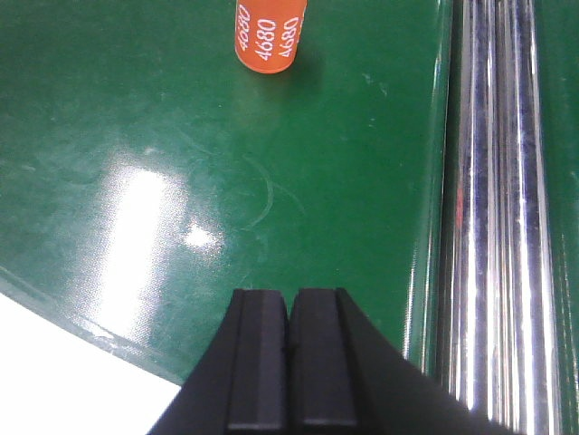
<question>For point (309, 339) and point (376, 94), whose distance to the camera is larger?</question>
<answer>Point (376, 94).</answer>
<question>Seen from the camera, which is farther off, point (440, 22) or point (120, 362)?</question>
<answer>Point (440, 22).</answer>
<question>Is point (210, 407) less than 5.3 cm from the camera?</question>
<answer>Nope.</answer>
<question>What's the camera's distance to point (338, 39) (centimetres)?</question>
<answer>34.4 cm.</answer>
